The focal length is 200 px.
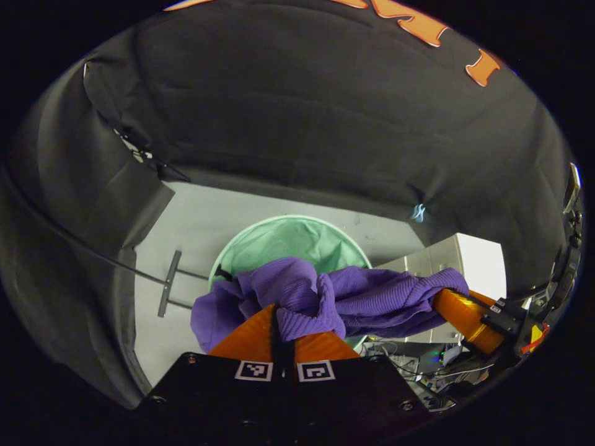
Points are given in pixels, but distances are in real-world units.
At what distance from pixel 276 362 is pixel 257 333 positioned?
3.0cm

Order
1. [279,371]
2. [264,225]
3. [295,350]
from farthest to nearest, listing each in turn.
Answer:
[264,225] > [295,350] > [279,371]

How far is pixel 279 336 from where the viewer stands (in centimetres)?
10.6

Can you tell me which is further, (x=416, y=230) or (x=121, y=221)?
(x=416, y=230)

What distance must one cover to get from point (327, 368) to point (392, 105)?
0.740m

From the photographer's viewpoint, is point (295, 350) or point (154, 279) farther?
point (154, 279)

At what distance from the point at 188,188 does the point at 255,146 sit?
1.434 feet

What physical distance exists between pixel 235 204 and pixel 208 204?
128mm

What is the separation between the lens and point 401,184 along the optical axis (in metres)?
0.848

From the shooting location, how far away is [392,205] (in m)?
1.020

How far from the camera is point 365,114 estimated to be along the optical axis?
53.6 cm

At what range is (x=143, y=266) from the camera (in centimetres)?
64.9

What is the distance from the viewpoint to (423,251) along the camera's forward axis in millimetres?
570

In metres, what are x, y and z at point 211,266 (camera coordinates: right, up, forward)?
(-0.351, -0.201, 0.741)

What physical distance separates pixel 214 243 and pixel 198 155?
42.6 cm

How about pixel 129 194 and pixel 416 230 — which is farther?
pixel 416 230

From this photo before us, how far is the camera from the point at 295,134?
2.055 ft

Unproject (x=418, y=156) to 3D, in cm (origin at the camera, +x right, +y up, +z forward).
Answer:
(51.2, 31.9, 68.1)

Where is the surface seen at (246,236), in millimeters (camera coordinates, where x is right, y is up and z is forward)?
(-99, -30, 380)

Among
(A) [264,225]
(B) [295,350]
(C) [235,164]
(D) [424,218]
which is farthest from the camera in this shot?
(D) [424,218]

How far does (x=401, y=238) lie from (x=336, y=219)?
18.54 inches

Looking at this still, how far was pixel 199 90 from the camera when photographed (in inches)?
16.56

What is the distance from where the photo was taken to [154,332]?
531mm
